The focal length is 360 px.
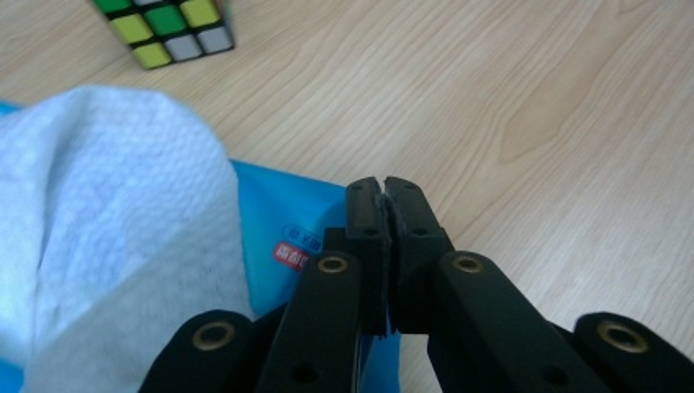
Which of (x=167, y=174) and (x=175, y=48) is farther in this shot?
(x=175, y=48)

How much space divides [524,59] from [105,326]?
235mm

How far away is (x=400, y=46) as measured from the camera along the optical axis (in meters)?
0.207

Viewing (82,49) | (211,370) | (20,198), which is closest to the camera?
(211,370)

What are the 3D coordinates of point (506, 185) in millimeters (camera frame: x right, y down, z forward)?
(76, -5, 169)

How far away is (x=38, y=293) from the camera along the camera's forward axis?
0.143 metres

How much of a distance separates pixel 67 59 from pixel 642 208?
328 mm

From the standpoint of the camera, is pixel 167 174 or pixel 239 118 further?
pixel 239 118

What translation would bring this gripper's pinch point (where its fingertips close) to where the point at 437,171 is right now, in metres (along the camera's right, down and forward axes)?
(0.035, -0.020, 0.061)

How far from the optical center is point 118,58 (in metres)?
0.218

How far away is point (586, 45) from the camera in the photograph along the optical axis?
0.199 m

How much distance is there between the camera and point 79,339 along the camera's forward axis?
0.423 feet

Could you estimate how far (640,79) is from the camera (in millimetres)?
188

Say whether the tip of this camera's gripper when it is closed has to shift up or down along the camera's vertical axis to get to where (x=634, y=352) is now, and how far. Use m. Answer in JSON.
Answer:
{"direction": "down", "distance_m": 0.016}

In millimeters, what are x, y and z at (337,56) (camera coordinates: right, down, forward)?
(-5, -82, 207)

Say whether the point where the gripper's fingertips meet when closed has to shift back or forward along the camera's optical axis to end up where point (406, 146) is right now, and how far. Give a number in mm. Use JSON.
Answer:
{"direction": "forward", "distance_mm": 67}

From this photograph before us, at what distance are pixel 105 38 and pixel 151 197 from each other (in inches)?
5.53

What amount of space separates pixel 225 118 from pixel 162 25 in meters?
0.058

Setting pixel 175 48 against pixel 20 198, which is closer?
pixel 20 198

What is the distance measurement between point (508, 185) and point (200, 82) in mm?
177

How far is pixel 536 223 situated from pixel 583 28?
0.128 m

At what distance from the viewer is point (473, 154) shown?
0.177m

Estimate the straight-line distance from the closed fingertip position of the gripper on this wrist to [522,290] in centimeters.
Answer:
8.2

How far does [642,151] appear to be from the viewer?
0.562ft

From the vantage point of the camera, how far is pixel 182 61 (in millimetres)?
214

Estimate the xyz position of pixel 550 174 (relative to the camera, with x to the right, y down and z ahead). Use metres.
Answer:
(0.098, -0.011, 0.170)

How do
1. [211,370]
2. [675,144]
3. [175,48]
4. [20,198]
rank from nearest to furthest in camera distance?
[211,370]
[20,198]
[675,144]
[175,48]
